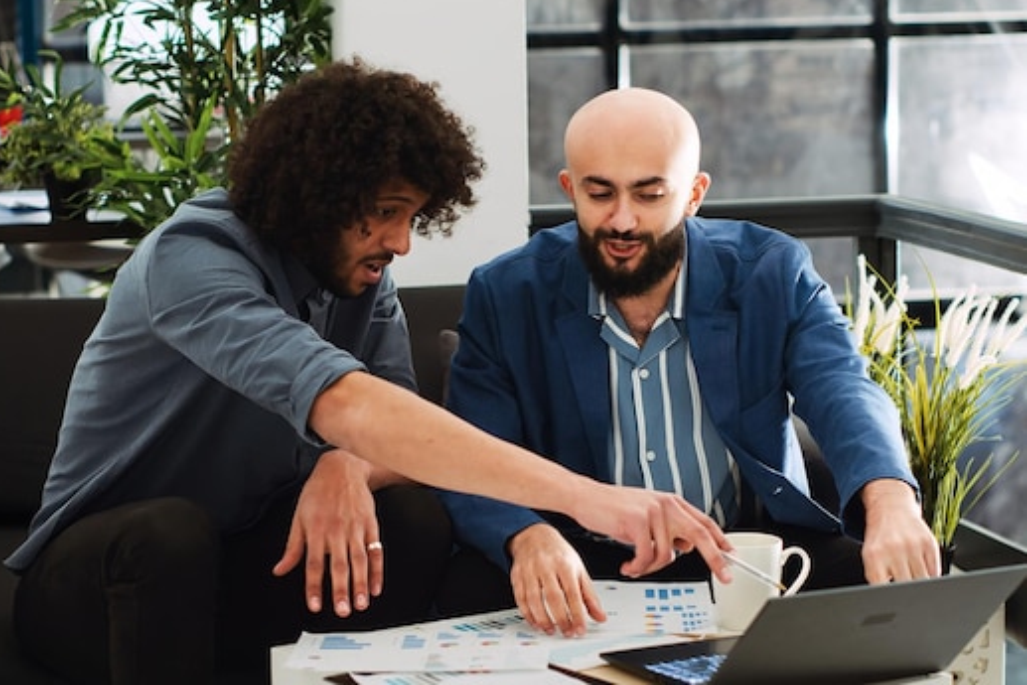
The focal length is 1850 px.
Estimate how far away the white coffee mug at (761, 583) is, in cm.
206.1
